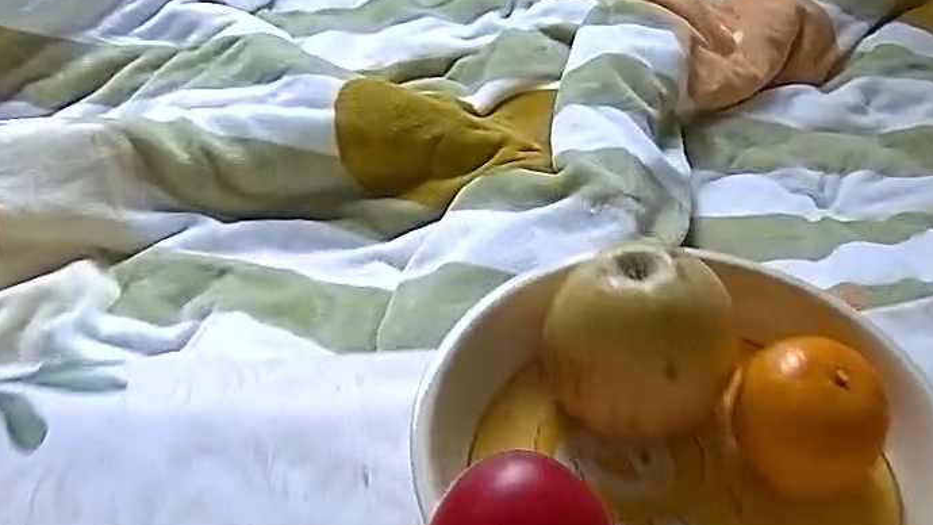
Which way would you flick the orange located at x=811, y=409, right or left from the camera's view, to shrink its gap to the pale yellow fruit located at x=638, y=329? left
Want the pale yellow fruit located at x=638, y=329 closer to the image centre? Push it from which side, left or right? right
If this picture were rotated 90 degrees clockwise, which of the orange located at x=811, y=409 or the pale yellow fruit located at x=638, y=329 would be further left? the orange
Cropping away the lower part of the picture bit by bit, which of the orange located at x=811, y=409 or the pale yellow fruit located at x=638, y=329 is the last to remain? the pale yellow fruit
